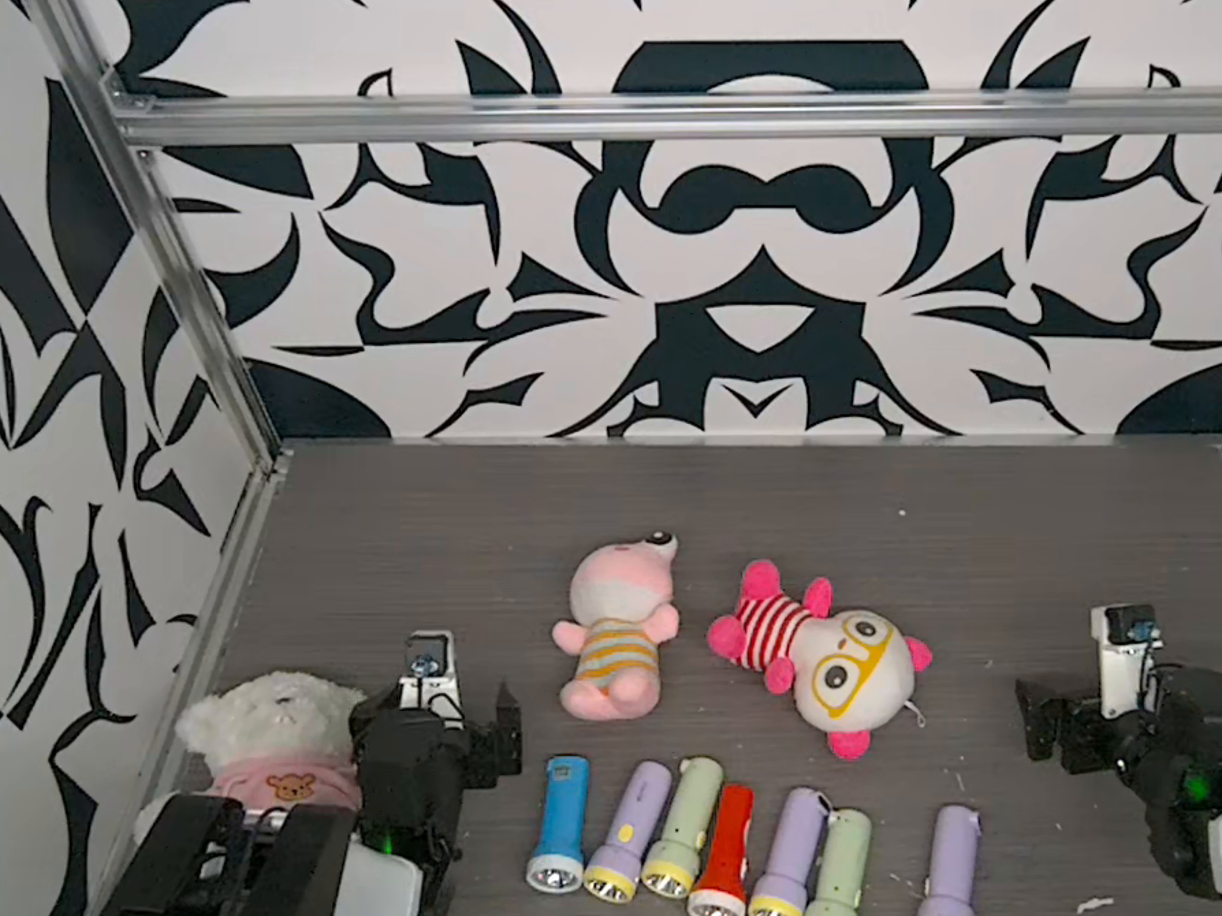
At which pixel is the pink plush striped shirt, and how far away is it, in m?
(626, 606), 0.995 m
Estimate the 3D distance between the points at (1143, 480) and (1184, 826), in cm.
61.0
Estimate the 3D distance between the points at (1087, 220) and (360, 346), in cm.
79.2
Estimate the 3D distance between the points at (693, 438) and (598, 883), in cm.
57.9
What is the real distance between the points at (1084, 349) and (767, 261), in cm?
38.3
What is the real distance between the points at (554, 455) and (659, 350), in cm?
19.0
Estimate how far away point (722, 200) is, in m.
1.034
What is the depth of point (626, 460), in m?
1.251
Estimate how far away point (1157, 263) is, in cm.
109.4
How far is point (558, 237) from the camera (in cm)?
106.3
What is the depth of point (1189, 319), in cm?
114.2
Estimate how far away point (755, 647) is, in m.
0.996
